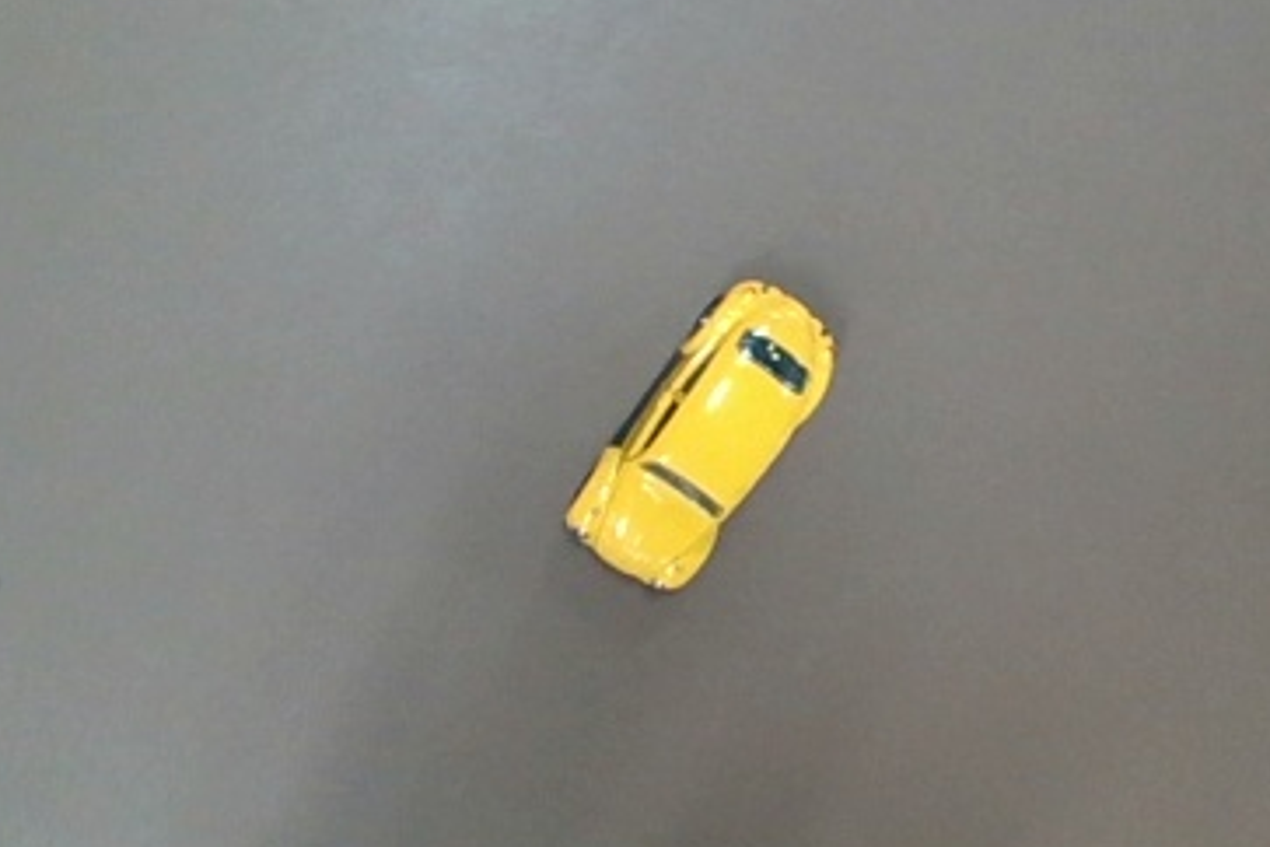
the yellow beetle car seen at (x=739, y=383) how wide
Give it in inches.
1.8
Compute the real length of the yellow beetle car seen at (x=739, y=383). Give it in inches.
4.2
distance camera the yellow beetle car seen at (x=739, y=383)
Give it in inches.
17.4
